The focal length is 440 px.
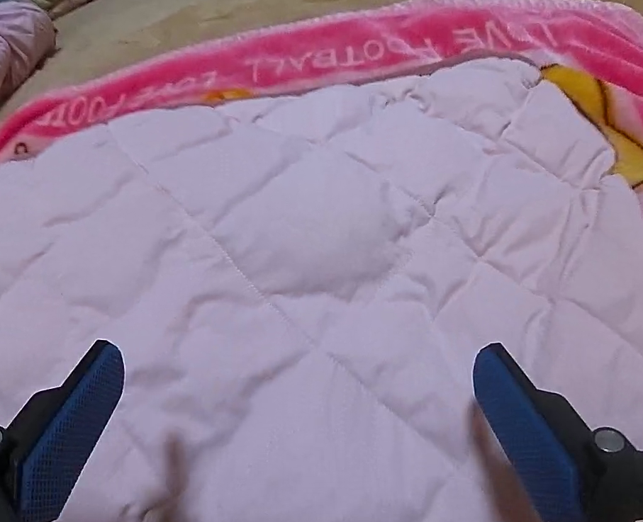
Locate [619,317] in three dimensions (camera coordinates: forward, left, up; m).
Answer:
(0.134, -0.112, -0.023)

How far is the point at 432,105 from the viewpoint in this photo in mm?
232

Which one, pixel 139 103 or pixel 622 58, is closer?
pixel 622 58

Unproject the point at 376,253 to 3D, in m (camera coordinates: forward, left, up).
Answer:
(0.168, -0.021, 0.003)

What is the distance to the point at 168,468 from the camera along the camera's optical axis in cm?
13.1

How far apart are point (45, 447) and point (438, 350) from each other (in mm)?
121

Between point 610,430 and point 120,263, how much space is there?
19.2 centimetres

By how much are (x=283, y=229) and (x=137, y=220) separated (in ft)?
0.246

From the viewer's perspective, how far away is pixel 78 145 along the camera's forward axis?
275mm

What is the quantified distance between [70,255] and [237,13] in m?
0.643

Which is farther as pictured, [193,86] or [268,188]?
[193,86]

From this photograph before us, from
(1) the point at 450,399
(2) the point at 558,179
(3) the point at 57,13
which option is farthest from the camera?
(3) the point at 57,13

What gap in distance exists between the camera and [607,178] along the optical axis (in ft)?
0.599

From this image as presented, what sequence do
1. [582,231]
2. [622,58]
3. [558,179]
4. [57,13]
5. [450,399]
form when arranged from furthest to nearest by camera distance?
1. [57,13]
2. [622,58]
3. [558,179]
4. [582,231]
5. [450,399]

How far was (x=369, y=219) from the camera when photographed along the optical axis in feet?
0.585

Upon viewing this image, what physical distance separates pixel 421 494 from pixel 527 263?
0.315 feet

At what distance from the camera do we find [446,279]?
0.161m

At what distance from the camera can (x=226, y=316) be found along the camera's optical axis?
161 mm

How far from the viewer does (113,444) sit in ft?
0.449

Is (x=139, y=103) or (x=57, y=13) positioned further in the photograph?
(x=57, y=13)

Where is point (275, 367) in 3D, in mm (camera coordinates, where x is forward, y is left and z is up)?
(149, 16, -38)

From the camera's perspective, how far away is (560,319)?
0.141 meters
